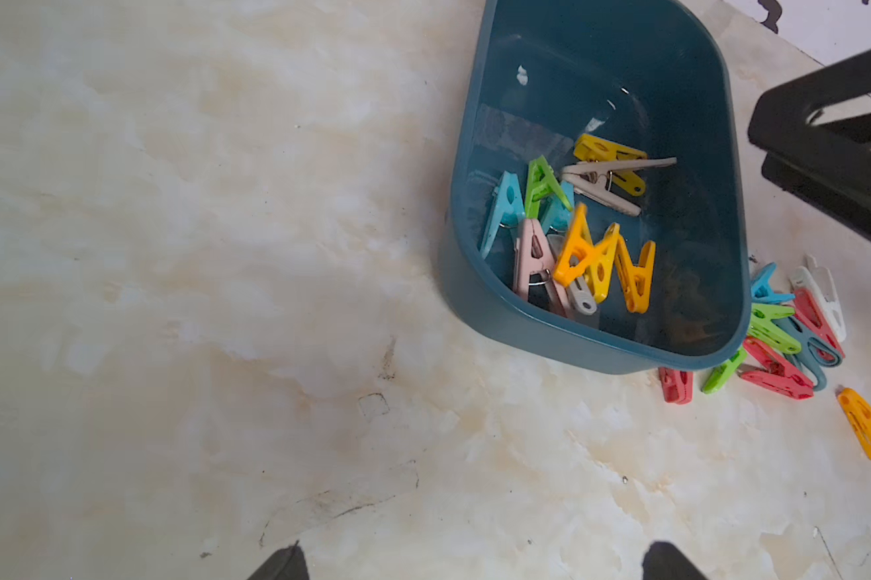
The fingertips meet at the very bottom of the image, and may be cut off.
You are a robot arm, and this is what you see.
### Where does the dark teal storage box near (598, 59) lie vertically with respect to the gripper's line of approach, according to the wrist camera (centimetres)? Digits only. Use signs: + is down.
-10.5

### Forward distance along the approach axis, fingertips to the dark teal storage box (centimetres)? Digits only.
31.0

### In image terms, is the dark teal storage box left of the end effector? Yes or no?
No.

